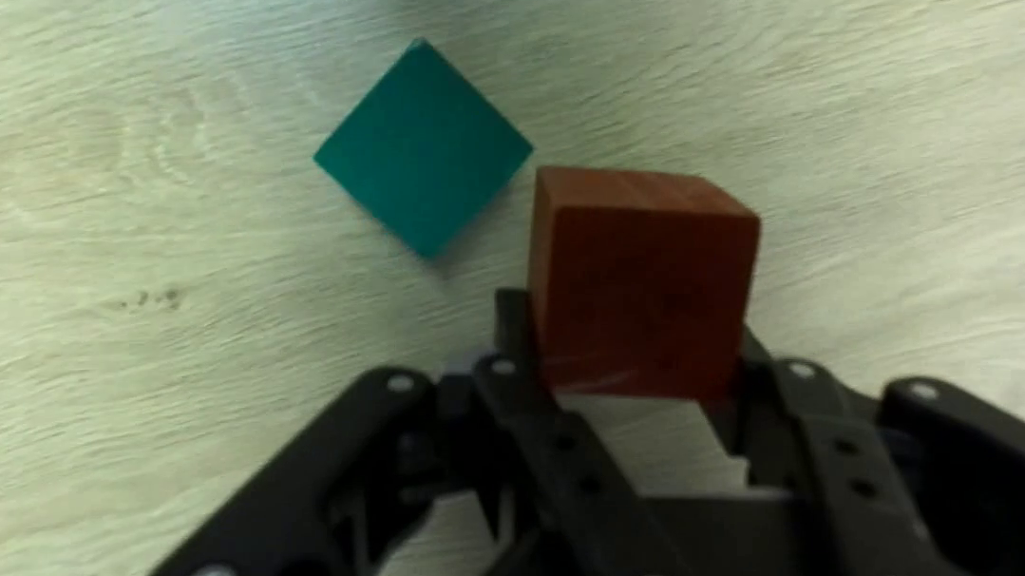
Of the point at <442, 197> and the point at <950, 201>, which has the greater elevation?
The point at <442, 197> is higher.
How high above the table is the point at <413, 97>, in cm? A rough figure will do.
Its height is 5 cm.
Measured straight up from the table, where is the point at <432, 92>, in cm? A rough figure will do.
It's 5 cm up.
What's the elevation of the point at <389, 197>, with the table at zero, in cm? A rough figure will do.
Its height is 5 cm.
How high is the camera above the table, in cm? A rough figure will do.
It's 27 cm up.
